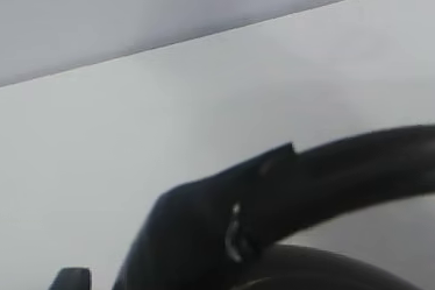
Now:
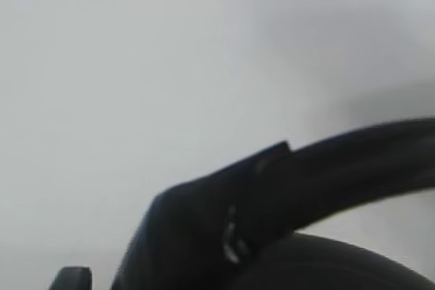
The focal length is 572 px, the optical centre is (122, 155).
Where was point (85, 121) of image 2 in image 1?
[14, 253]
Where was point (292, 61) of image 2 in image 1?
[228, 154]
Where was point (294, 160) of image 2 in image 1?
on the gripper
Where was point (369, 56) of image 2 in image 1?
[306, 140]
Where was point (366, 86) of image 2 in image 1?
hidden
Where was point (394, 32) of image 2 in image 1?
[331, 108]
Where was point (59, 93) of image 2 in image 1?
out of view
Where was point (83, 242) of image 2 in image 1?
out of view
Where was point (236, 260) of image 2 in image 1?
on the gripper
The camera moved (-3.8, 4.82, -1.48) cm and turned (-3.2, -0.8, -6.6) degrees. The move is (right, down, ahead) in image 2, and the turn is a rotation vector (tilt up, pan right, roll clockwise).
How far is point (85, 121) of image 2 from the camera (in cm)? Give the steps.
In image 1: (14, 253)
Lens distortion: small
With the camera's turn undone = (14, 253) rotated by (3.2, 0.8, 6.6) degrees = (14, 208)
Shift in y = 208 - 121 = 87 px
Pixels from centre = 208 - 155 = 53 px
Depth = (focal length · move down - pixels from centre · move ahead) / shift = (572 · 4.82 - 53 · (-1.48)) / 87 = (2757.04 - (-78.44)) / 87 = 2835.48 / 87 = 32.6 cm
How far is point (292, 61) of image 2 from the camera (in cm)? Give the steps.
In image 1: (228, 154)
Lens distortion: small
With the camera's turn undone = (228, 154) rotated by (3.2, 0.8, 6.6) degrees = (238, 135)
Shift in y = 135 - 61 = 74 px
Pixels from centre = 135 - 155 = -20 px
Depth = (focal length · move down - pixels from centre · move ahead) / shift = (572 · 4.82 - (-20) · (-1.48)) / 74 = (2757.04 - 29.6) / 74 = 2727.44 / 74 = 36.9 cm
